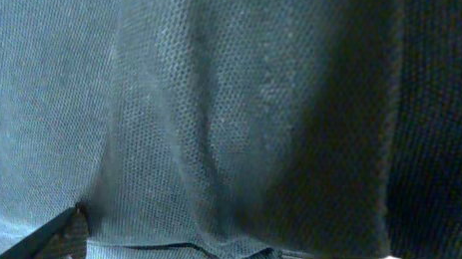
Is the fabric seen at <230, 85> within a radius of 0.02 metres around the gripper fingertips?
no

